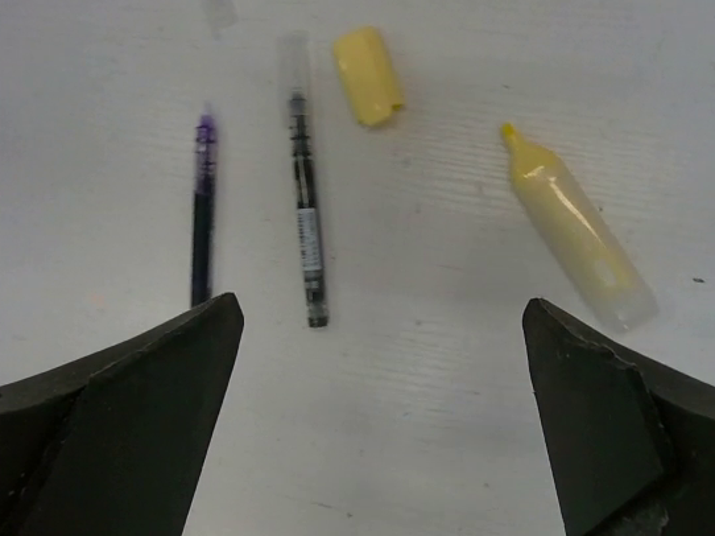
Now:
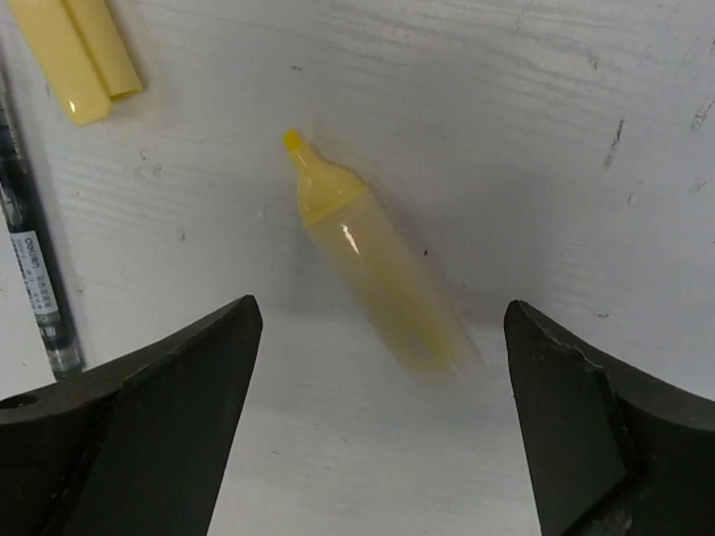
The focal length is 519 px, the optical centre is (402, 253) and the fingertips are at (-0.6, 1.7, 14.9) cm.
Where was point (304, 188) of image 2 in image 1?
[514, 162]
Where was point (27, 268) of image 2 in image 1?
[306, 235]
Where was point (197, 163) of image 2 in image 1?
[433, 155]
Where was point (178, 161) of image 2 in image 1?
[421, 155]
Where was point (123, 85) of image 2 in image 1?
[392, 101]
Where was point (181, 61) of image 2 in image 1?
[428, 88]
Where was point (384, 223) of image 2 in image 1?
[573, 183]
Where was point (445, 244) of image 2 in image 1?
[615, 200]
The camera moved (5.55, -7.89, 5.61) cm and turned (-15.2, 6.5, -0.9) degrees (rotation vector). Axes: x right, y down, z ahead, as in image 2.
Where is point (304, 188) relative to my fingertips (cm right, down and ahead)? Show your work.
In image 1: (514, 162)
Lens distortion: small
Corrected for the turn = (514, 162) rotated by (15.2, -6.5, 0.9) degrees = (463, 14)
Parallax in y = 14 − 188 = -174 px
Pixels from centre = 14 − 253 = -239 px
Depth = (focal length × move down − pixels from centre × move ahead) ÷ parallax = (519 × (-7.89) − (-239) × 5.61) ÷ (-174) = (-4094.91 − (-1340.79)) ÷ (-174) = -2754.12 ÷ (-174) = 15.8 cm
Right of the camera = (x − centre x) × depth ÷ focal length = (304 − 402) × 15.8 ÷ 519 = -3.0 cm
Down from the camera = (y − centre y) × depth ÷ focal length = (188 − 253) × 15.8 ÷ 519 = -2.0 cm
Offset = (right, down, depth) − fingertips = (-3.0, -2.0, 15.8) − (-0.6, 1.7, 14.9) = (-2.4, -3.7, 0.9) cm
Between the fingers? no
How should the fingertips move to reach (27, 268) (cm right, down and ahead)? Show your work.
In image 1: (306, 235)
Lens distortion: small
Corrected for the turn = (306, 235) rotated by (15.2, -6.5, 0.9) degrees = (239, 88)
Parallax in x = 239 − 27 = 212 px
Pixels from centre = 239 − 402 = -163 px
Depth = (focal length × move right − pixels from centre × move ahead) ÷ parallax = (519 × 5.55 − (-163) × 5.61) ÷ 212 = (2880.45 − (-914.43)) ÷ 212 = 3794.88 ÷ 212 = 17.9 cm
Right of the camera ≈ -13.2 cm
Down from the camera ≈ 0.5 cm
Offset = (right, down, depth) − fingertips = (-13.2, 0.5, 17.9) − (-0.6, 1.7, 14.9) = (-12.6, -1.2, 3.0) cm
Between the fingers? no
